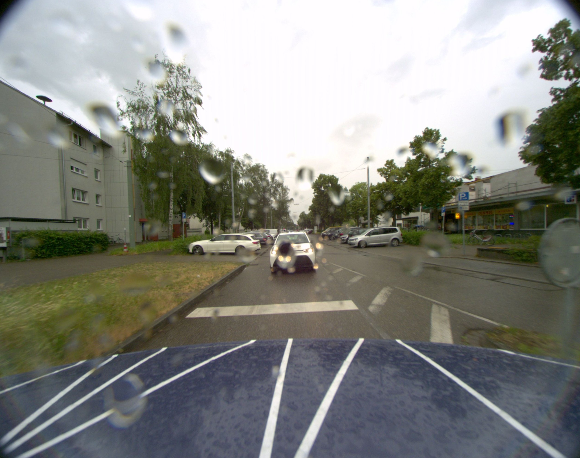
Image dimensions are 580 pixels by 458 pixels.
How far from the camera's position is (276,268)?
7.29 metres

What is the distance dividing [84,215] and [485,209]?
4082cm

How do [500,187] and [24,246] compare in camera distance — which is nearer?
[24,246]

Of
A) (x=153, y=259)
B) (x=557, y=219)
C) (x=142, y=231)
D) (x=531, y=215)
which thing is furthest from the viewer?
(x=142, y=231)

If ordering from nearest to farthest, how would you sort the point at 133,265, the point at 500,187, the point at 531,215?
the point at 133,265, the point at 531,215, the point at 500,187

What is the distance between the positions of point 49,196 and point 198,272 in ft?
62.5

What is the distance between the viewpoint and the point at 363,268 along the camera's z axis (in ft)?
29.0

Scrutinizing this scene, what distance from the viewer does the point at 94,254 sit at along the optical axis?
49.8ft

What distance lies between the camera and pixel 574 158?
9658mm

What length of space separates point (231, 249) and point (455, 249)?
14.9 meters

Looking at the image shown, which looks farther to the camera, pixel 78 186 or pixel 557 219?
pixel 78 186

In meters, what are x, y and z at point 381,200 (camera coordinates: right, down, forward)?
(12.46, -3.76, 28.38)

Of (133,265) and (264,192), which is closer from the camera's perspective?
(133,265)

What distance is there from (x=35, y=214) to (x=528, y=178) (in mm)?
41515

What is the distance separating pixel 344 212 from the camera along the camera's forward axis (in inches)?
2001

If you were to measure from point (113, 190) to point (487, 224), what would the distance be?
41431mm

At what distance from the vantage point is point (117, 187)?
23.8 metres

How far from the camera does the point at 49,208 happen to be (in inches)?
690

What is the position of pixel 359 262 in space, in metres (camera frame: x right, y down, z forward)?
(3.48, 1.68, 10.45)

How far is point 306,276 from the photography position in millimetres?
7577

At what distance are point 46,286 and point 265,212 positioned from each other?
43.9m

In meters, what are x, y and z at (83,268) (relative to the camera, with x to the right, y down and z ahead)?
(-9.86, 1.88, 10.07)

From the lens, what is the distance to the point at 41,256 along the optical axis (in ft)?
39.7
